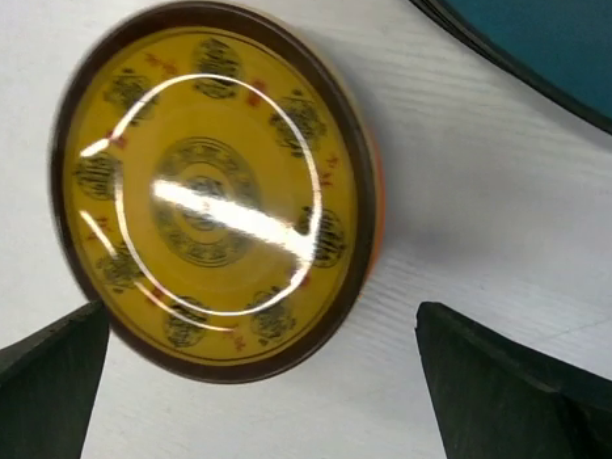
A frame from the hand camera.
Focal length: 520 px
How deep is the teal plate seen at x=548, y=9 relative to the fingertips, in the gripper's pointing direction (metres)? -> ~0.077 m
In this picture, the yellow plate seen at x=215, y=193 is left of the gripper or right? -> left
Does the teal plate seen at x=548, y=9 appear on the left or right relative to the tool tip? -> right
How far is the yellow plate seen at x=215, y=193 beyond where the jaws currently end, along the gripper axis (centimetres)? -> ~7.2 cm
